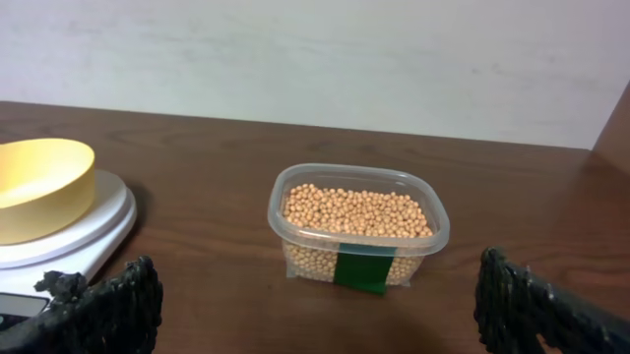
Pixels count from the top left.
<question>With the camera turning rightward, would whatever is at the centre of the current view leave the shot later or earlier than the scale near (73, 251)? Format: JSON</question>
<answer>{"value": "later"}</answer>
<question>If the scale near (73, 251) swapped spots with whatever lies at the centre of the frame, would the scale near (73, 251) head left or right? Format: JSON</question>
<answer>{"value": "right"}</answer>
